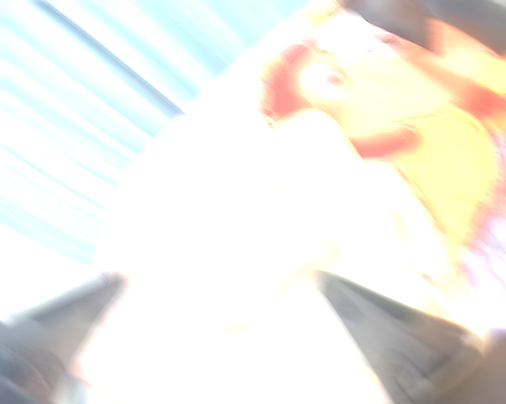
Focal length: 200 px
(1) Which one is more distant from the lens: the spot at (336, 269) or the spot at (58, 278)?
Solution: the spot at (58, 278)
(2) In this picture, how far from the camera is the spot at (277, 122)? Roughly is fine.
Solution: around 21 cm
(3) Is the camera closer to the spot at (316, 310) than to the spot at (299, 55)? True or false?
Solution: true
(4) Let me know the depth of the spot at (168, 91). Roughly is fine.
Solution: around 81 cm
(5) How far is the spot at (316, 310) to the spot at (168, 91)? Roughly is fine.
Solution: around 101 cm
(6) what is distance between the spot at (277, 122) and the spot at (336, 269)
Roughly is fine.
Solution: around 16 cm
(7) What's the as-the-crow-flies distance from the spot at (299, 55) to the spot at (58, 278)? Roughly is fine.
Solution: around 366 cm
